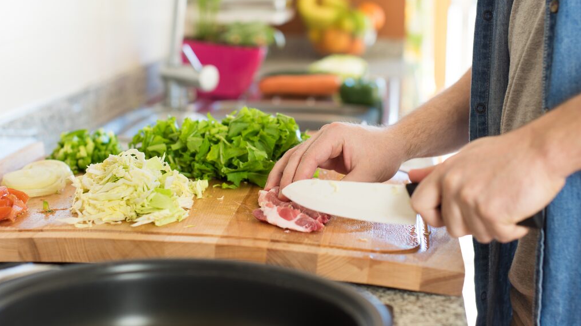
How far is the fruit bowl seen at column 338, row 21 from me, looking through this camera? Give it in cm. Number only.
272.7
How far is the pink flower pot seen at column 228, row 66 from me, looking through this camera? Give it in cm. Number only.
219.9
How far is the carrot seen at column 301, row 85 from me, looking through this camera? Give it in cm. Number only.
225.0
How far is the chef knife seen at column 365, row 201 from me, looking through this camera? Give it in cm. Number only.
123.6
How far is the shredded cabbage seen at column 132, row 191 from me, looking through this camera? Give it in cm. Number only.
127.5
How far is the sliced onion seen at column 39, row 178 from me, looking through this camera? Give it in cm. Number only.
134.3
